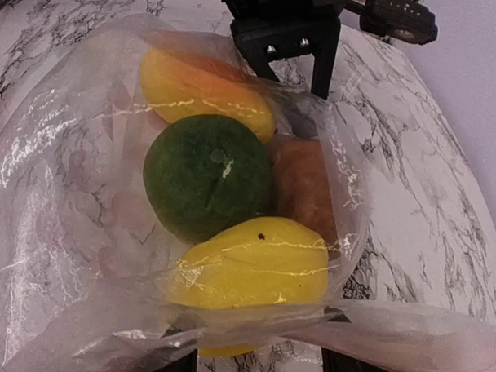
Prompt: Tell me how much farther the gripper must advance to line up with the zip-top bag @ (74, 177).
Response: About 86 millimetres along the axis.

Prompt: Does the zip-top bag @ (74, 177) lie on the left-hand or right-hand side of the gripper?
Response: Hmm, left.

Prompt: Measure how far the zip-top bag @ (74, 177) sits above or below the gripper's centerline in the wrist view.
Response: Move 20 millimetres up.

